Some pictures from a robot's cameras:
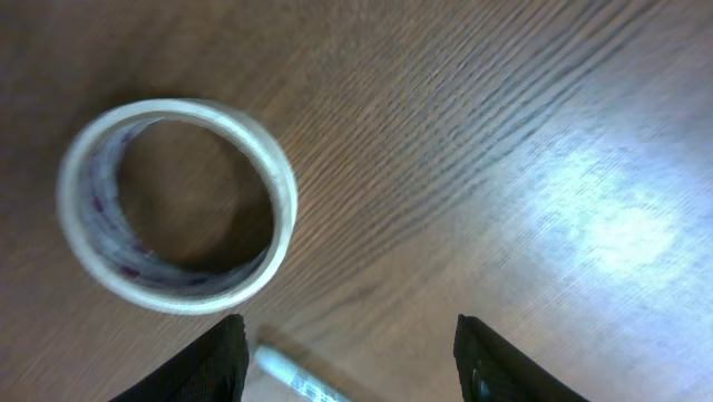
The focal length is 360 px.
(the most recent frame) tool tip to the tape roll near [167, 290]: 0.105 m
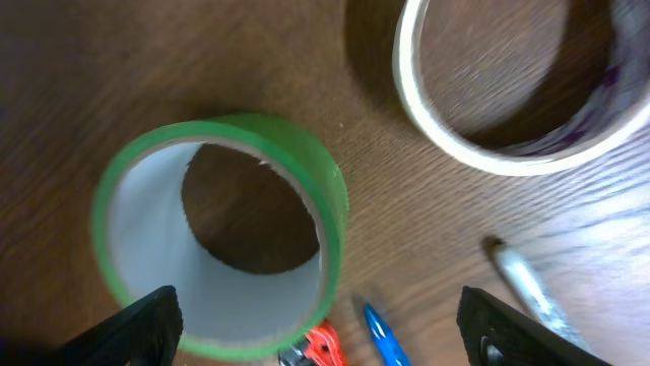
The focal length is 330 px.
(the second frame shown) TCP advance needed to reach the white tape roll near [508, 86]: 0.067 m
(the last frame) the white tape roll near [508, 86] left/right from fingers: Right by 0.076 m
